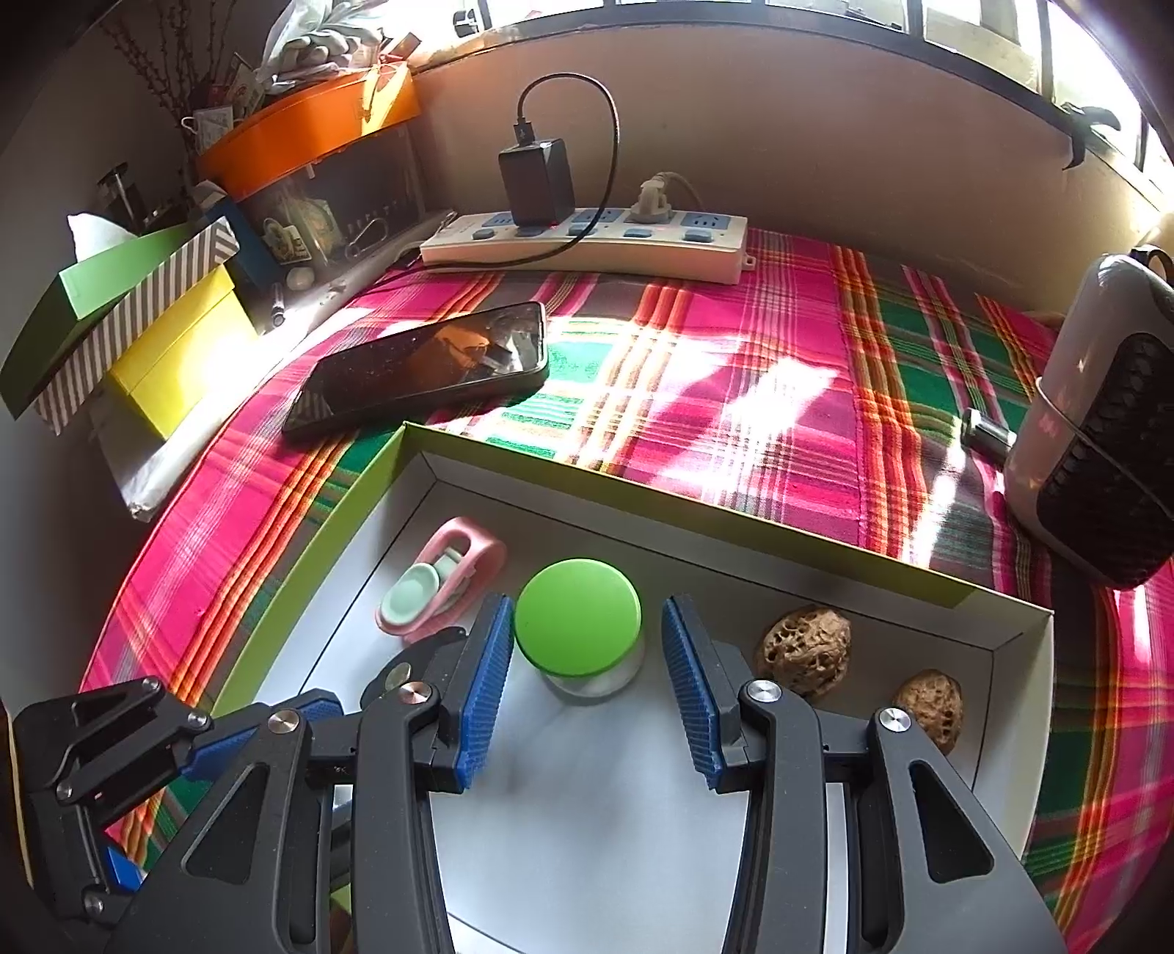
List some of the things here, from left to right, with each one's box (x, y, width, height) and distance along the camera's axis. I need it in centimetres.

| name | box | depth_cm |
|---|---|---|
| green white cardboard box | [215, 425, 838, 529] | 10.4 |
| clear plastic container | [241, 125, 183, 158] | 35.1 |
| black smartphone | [282, 302, 266, 138] | 22.3 |
| pink and mint clip | [376, 517, 131, 126] | 13.8 |
| white power strip | [420, 208, 334, 77] | 24.7 |
| black power adapter | [499, 123, 77, 104] | 26.3 |
| green round lid jar | [514, 558, 130, 142] | 11.3 |
| white plug | [629, 174, 44, 50] | 27.0 |
| brown walnut | [754, 605, 96, 95] | 9.9 |
| brown walnut | [893, 669, 71, 85] | 8.7 |

